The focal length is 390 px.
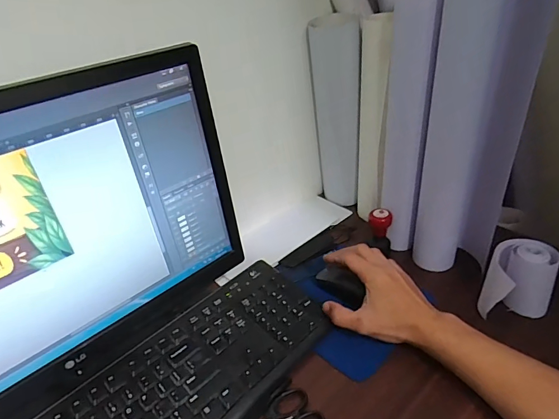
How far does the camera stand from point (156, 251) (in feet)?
1.46

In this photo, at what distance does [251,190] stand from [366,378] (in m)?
0.38

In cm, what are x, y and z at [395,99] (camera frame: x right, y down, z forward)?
(15.7, -14.9, 53.1)

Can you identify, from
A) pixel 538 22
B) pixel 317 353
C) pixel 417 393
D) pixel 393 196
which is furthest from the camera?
pixel 393 196

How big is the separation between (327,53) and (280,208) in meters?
0.28

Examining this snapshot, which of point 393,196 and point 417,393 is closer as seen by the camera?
point 417,393

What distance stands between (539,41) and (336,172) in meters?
0.39

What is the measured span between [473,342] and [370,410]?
13.1 cm

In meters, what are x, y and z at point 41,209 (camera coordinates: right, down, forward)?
(-0.206, 0.000, 0.341)

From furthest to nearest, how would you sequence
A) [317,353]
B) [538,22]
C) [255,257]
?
[255,257], [317,353], [538,22]

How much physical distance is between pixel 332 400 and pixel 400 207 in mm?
300

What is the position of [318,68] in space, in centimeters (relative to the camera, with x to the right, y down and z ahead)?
(6.3, -22.8, 63.5)

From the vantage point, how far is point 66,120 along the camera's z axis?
0.33 m

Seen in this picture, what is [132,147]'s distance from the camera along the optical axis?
0.38 metres

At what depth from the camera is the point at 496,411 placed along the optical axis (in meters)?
0.40

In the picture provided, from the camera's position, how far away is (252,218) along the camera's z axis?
2.368ft

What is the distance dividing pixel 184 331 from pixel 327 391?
0.19 m

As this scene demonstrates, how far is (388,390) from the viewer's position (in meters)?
0.44

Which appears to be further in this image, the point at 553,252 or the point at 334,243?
the point at 334,243

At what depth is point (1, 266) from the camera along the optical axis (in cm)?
33.5

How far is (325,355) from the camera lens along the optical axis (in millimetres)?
477

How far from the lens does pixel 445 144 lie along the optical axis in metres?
0.51

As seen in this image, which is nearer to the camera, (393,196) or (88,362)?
(88,362)
